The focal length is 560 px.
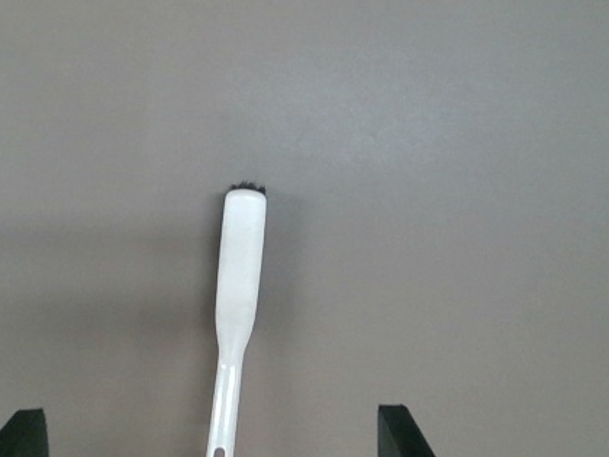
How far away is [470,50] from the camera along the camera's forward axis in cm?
55.3

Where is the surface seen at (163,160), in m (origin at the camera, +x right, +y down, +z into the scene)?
(-0.141, -0.068, 0.545)

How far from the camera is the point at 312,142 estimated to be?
55.3cm

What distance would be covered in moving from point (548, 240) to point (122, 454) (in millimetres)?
488

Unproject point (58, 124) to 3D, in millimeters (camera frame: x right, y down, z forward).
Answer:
(-244, -104, 533)

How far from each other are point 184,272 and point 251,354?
0.356 ft

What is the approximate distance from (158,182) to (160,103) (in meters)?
0.077

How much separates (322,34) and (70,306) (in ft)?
1.219

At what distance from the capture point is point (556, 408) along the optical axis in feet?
1.977

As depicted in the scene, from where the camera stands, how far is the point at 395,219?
568mm

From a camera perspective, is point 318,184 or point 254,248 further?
point 318,184

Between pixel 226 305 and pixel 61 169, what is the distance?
0.707 ft

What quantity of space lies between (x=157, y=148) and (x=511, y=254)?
1.205 ft

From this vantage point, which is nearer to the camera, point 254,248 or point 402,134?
point 254,248

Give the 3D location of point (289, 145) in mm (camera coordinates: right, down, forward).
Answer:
(-16, -82, 552)

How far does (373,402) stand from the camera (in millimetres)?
589

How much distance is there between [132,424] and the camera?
574 millimetres

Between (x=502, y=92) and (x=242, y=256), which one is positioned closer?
(x=242, y=256)

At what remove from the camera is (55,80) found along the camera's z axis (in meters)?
0.528

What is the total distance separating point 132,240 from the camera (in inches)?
21.75

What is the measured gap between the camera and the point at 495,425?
0.600 metres
